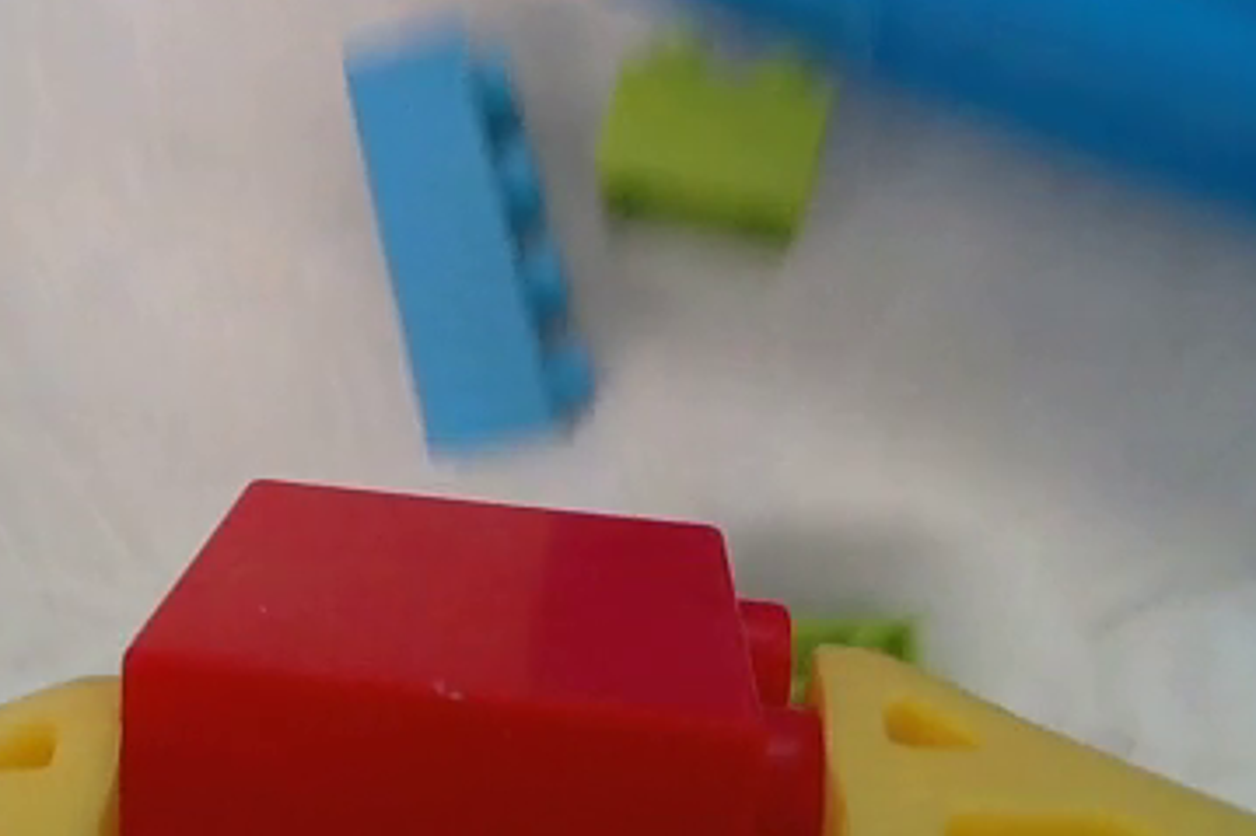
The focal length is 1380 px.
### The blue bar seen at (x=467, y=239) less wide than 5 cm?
Yes.

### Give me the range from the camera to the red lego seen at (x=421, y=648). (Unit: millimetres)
Roughly 81 mm from the viewpoint.

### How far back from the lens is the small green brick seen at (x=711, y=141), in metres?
Roughly 0.201 m from the viewpoint.

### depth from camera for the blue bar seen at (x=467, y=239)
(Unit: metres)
Close to 0.204 m.

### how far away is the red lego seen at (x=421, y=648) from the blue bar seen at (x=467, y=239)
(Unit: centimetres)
Close to 12.5 cm.

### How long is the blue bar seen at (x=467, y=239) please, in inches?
About 2.5 in, I think.

